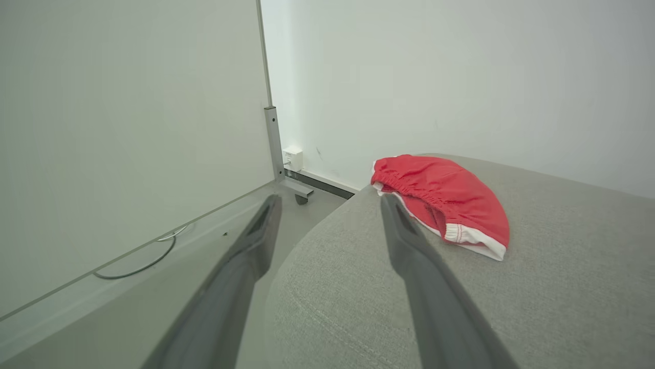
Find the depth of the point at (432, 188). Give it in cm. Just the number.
35.6
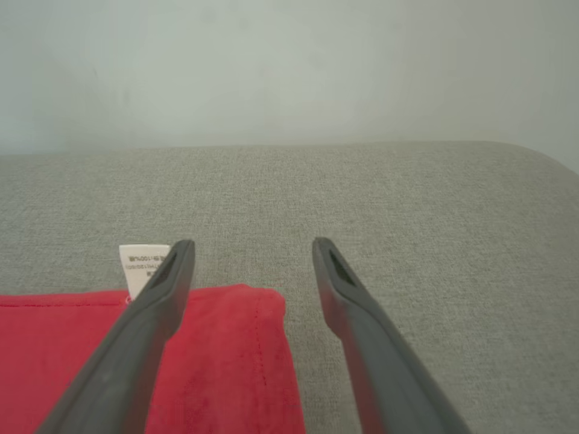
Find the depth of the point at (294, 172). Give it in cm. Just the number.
26.0
